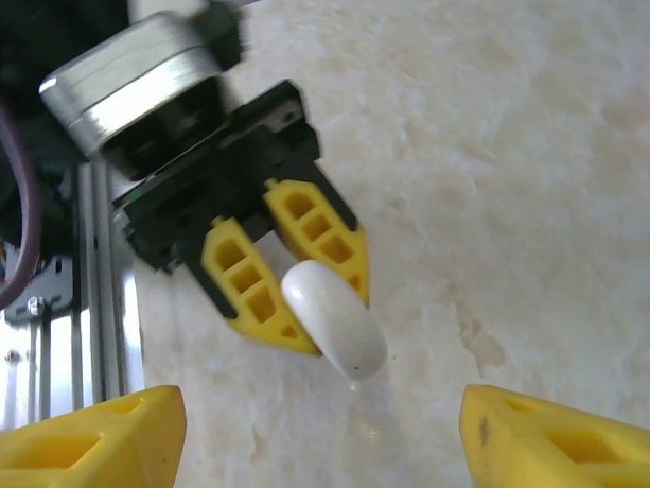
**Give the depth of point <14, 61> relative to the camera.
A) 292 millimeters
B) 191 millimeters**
B

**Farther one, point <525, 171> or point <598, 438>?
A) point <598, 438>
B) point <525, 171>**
B

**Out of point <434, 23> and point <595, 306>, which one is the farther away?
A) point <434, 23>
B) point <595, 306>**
A

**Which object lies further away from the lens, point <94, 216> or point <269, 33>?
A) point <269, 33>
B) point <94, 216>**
A

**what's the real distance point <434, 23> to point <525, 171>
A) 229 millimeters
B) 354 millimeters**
A

